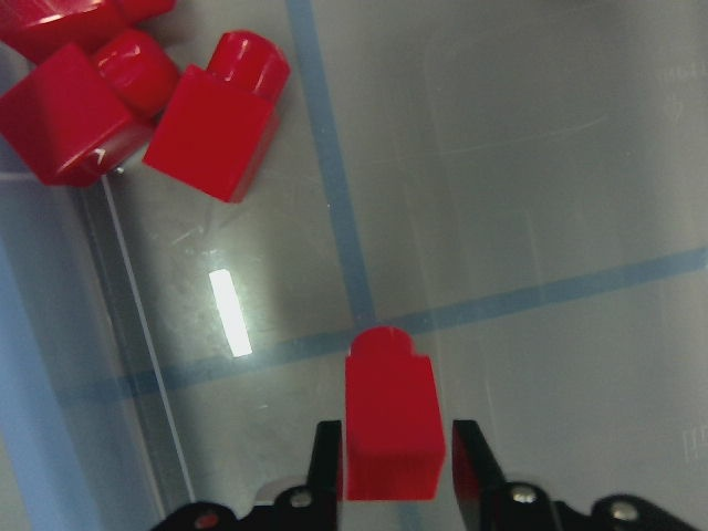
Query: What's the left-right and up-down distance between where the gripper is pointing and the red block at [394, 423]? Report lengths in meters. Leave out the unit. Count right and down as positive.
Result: [-0.001, -0.008]
